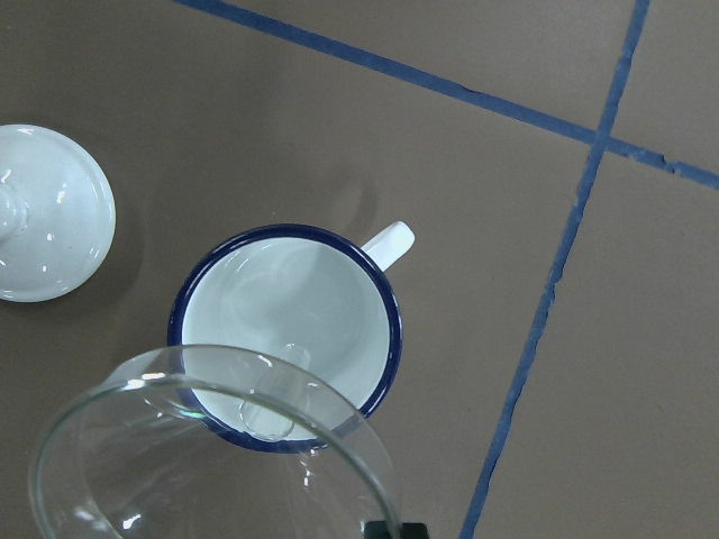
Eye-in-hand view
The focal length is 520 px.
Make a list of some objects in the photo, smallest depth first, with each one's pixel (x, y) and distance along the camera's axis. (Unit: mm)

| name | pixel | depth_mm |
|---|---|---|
| white lid | [57, 216] | 321 |
| white enamel mug | [311, 299] | 339 |

